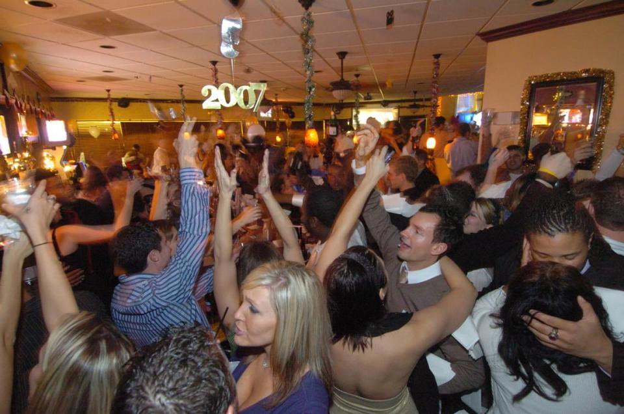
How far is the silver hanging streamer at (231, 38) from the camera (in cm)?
282.0
